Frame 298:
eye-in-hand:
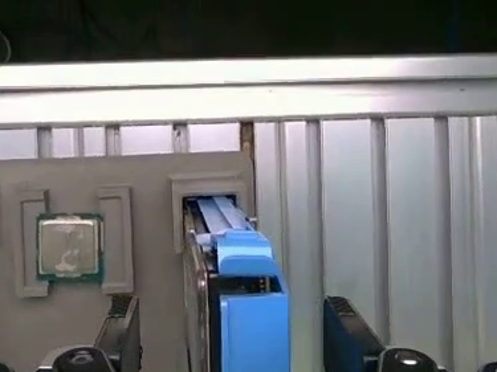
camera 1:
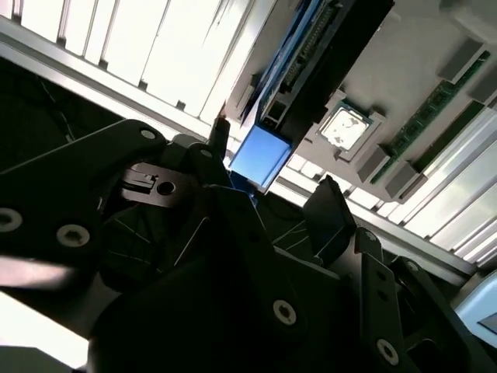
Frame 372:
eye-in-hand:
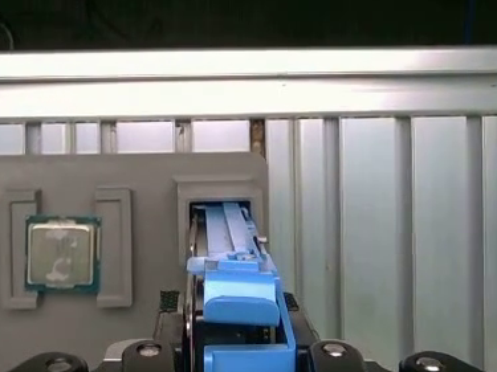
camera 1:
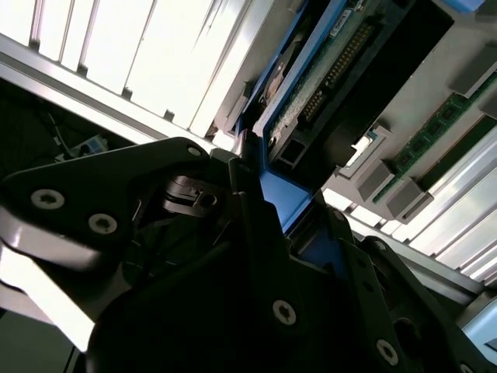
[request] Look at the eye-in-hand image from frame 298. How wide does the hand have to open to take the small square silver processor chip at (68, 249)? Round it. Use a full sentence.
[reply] The real width of the small square silver processor chip at (68, 249) is roughly 0.04 m.
